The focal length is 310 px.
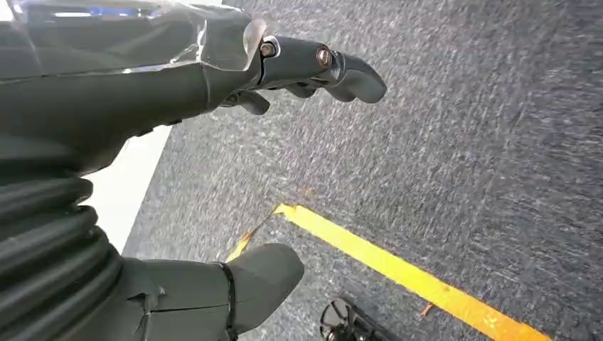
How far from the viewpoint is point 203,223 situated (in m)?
0.889

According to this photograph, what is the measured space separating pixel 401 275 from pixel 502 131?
306mm

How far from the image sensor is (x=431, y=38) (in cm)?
61.2

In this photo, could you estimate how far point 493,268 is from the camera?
478mm

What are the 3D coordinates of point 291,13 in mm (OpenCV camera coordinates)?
(-42, -446, 852)

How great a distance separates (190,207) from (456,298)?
29.68 inches

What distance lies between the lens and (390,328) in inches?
21.64

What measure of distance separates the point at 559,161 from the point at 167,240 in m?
1.003

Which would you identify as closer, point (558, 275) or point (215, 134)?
point (558, 275)

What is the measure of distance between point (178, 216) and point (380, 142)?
2.214ft

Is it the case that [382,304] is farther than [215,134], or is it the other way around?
[215,134]

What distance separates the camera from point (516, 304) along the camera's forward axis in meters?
0.452

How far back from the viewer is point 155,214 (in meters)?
1.031

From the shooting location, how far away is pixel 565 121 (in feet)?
1.519

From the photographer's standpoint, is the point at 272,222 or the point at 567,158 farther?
the point at 272,222

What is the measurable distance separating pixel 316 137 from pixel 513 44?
41.5 centimetres

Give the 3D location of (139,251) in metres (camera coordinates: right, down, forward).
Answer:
(-0.579, 0.277, 1.048)

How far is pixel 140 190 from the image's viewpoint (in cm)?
110.7

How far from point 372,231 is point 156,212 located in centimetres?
77.2

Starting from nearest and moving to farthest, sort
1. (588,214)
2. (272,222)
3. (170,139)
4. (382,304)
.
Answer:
(588,214) → (382,304) → (272,222) → (170,139)

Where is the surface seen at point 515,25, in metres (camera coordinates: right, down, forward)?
(0.368, -0.258, 0.529)

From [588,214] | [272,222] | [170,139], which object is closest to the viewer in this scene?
[588,214]

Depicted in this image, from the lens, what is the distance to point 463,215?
1.698ft
